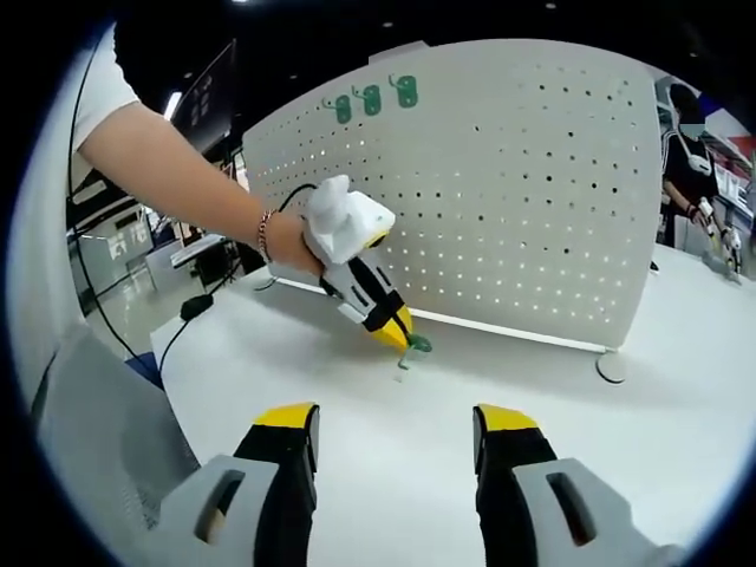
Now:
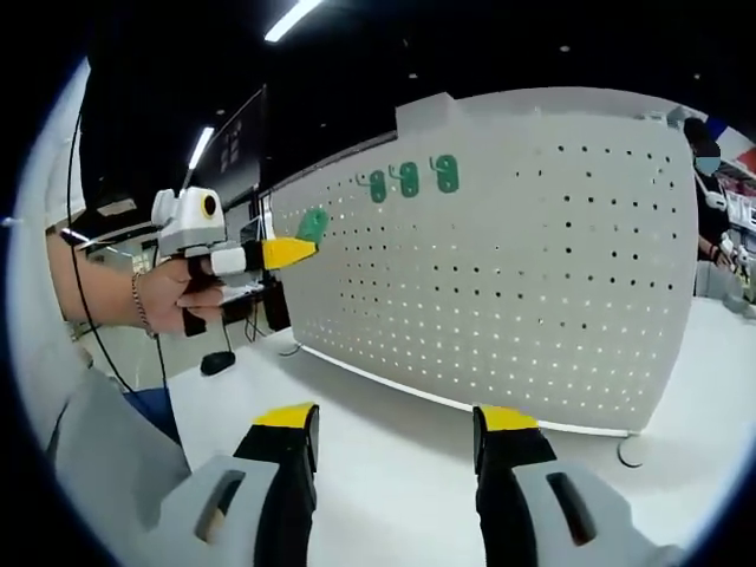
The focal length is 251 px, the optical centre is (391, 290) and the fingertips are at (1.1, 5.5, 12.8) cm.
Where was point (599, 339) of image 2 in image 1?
[562, 262]
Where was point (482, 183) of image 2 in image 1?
[440, 103]
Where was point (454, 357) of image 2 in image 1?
[421, 280]
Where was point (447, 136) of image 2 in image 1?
[409, 60]
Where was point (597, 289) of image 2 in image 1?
[556, 214]
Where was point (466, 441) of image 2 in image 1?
[449, 352]
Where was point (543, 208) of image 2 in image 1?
[500, 135]
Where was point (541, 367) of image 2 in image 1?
[506, 288]
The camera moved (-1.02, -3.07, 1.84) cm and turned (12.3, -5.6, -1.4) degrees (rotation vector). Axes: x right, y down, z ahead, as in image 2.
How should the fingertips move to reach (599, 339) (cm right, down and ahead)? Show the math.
Match in image 1: (562, 262)
Lens distortion: too large to triangulate
Depth by eye ≈ 19.6 cm
Right of the camera ≈ 22.2 cm
Down from the camera ≈ 5.3 cm
Offset = (right, down, depth) − fingertips = (22.2, 5.3, 19.6) − (1.1, 5.5, 12.8) = (21.1, -0.2, 6.8) cm
Is that point where the fingertips would close? no
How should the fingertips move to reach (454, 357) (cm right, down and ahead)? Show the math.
Match in image 1: (421, 280)
Lens distortion: too large to triangulate
Depth by eye ≈ 31.7 cm
Right of the camera ≈ 8.2 cm
Down from the camera ≈ 8.9 cm
Offset = (right, down, depth) − fingertips = (8.2, 8.9, 31.7) − (1.1, 5.5, 12.8) = (7.1, 3.4, 18.9) cm
Is that point where the fingertips would close? no
